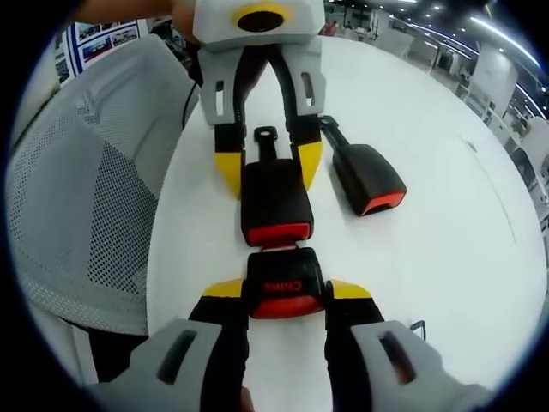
Where along the depth axis is the spot at (x=298, y=106), counting from the camera? I need it in centimeters. Spell it out.
twelve centimetres

Is the separation between the spot at (x=390, y=72) and the camera under 80 centimetres? True or false?
true

How far away from the viewer does the spot at (x=413, y=196) sit? I need it in centimeters. Spell it out.
eighteen centimetres

how far away is the spot at (x=308, y=291) from the camera in this shot
I need it in centimeters. Spell it out.
ten centimetres

How far does the camera sit from the spot at (x=284, y=190)? I need it in centimeters. Spell it out.
fourteen centimetres

